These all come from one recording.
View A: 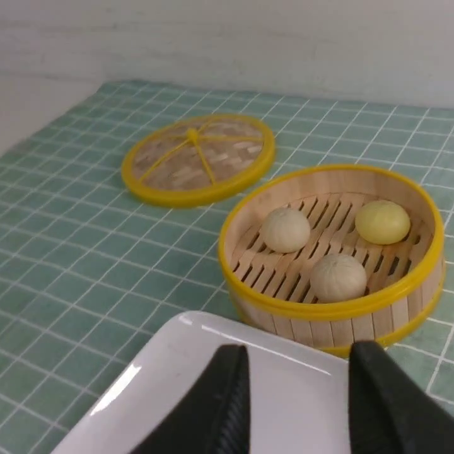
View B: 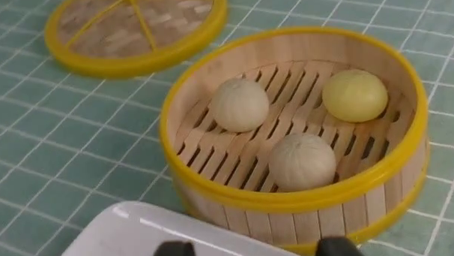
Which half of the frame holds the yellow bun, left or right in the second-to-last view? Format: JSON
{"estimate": "right"}
